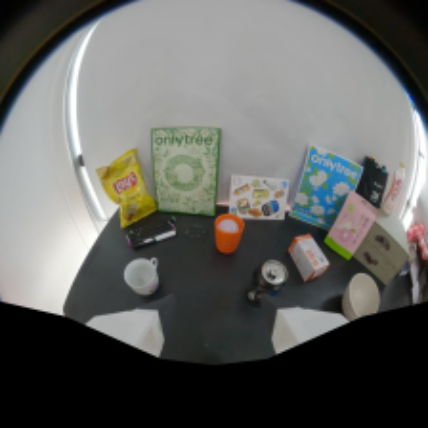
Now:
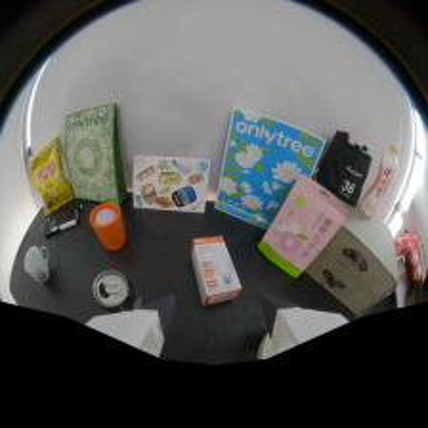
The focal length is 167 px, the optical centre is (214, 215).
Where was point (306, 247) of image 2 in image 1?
[355, 237]
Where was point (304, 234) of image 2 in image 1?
[354, 228]
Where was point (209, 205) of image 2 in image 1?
[286, 214]
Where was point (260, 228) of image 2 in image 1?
[320, 228]
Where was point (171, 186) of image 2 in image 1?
[261, 200]
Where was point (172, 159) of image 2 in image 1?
[263, 179]
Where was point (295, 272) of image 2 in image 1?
[348, 255]
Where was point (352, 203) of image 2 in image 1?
[377, 206]
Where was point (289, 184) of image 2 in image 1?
[342, 196]
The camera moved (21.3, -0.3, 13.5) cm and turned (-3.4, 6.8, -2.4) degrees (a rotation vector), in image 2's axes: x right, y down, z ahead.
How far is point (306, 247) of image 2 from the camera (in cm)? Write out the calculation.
Match in image 1: (355, 237)
Lens distortion: too large to triangulate
Estimated depth ≈ 31.4 cm
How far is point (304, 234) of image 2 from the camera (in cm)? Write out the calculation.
Match in image 1: (354, 228)
Lens distortion: too large to triangulate
Estimated depth ≈ 31.2 cm
